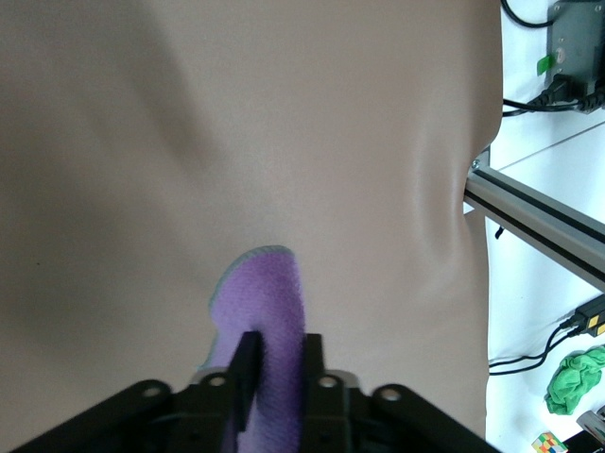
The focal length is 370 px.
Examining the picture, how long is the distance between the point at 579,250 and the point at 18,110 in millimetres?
486

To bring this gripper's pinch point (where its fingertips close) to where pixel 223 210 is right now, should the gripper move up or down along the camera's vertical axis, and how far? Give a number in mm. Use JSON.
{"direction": "up", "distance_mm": 82}

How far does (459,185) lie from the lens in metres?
0.46

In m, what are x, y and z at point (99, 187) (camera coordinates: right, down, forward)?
(-0.181, -0.038, 0.321)

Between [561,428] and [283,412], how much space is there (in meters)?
1.38

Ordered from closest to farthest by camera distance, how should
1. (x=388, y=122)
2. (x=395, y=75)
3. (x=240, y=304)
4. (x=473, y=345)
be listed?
1. (x=240, y=304)
2. (x=395, y=75)
3. (x=388, y=122)
4. (x=473, y=345)

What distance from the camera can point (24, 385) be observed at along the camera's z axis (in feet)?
1.29

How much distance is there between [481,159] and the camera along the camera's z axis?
0.46 meters

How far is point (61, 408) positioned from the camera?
1.391ft

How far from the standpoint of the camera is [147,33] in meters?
0.28

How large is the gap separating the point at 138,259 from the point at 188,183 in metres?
0.10

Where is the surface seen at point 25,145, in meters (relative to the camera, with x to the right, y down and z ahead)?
(-0.222, -0.067, 0.288)

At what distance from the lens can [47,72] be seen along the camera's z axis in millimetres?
270

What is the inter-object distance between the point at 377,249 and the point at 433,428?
0.38 metres

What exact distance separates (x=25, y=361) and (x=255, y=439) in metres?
0.38

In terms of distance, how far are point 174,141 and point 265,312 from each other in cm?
22.7

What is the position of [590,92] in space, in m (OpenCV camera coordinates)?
(0.315, -0.152, 0.402)

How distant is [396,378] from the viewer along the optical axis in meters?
0.64

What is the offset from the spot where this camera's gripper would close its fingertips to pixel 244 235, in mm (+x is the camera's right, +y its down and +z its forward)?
(-55, -57, 228)

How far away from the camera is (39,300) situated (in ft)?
1.16

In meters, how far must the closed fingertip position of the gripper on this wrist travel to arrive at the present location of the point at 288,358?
0.03

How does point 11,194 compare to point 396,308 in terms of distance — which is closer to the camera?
point 11,194

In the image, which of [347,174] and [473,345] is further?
[473,345]

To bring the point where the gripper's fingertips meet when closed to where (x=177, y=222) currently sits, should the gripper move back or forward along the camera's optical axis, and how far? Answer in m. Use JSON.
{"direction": "forward", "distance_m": 0.196}

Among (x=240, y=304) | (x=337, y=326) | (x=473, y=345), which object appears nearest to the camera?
(x=240, y=304)

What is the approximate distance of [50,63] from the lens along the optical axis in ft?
0.88

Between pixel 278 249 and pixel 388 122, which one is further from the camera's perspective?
pixel 388 122
